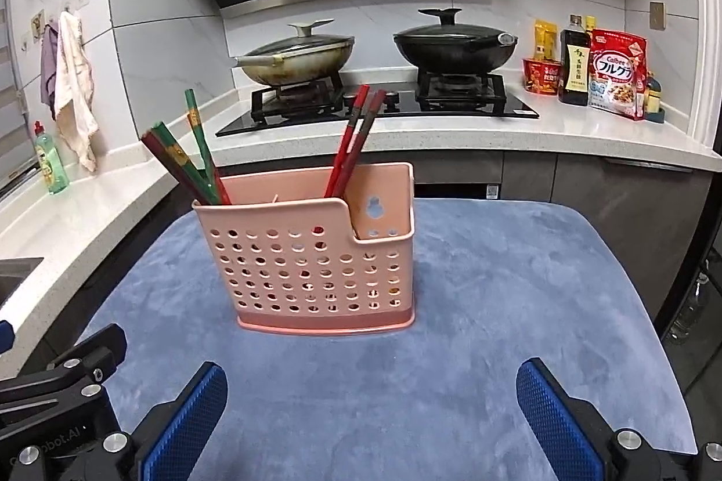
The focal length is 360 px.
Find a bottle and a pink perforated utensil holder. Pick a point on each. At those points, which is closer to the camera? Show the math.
Bottle: pixel (574, 39), depth ≈ 71.8 cm
Pink perforated utensil holder: pixel (294, 267), depth ≈ 30.2 cm
Comparison: 30.2 < 71.8
Closer: pink perforated utensil holder
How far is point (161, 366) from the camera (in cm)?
32.0
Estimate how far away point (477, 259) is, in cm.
42.4
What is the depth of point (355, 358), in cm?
32.4
